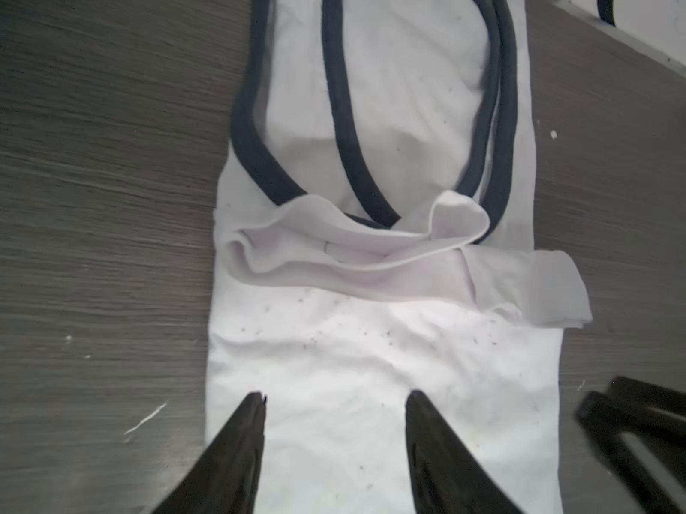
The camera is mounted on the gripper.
what's the real distance the surface at x=544, y=402 to the surface at x=413, y=112
(Unit: m) -> The straight-line distance between the surface at x=544, y=402 and the surface at x=413, y=112 is 0.232 meters.
How long would a straight line from the surface at x=62, y=121 to the surface at x=365, y=389 be in m? -> The distance separating the surface at x=62, y=121 and the surface at x=365, y=389 is roughly 0.217 meters.
How far back from the lens is the surface at x=213, y=398 in m? -> The distance between the lens and the surface at x=213, y=398 is 0.158 meters.
How far is the surface at x=166, y=300 from where the picture was taken in m? -> The range from the camera to the surface at x=166, y=300 is 0.159 meters.
The surface at x=259, y=471 closer than 0.04 meters to the lens? -> nope
Need to know the nearer one: the surface at x=62, y=121 or the surface at x=544, y=402. -> Of the surface at x=62, y=121 and the surface at x=544, y=402, the shallower in depth is the surface at x=62, y=121.
Check which of the surface at x=413, y=112 and the surface at x=365, y=389 is farther from the camera. -> Out of the surface at x=413, y=112 and the surface at x=365, y=389, the one further from the camera is the surface at x=413, y=112.
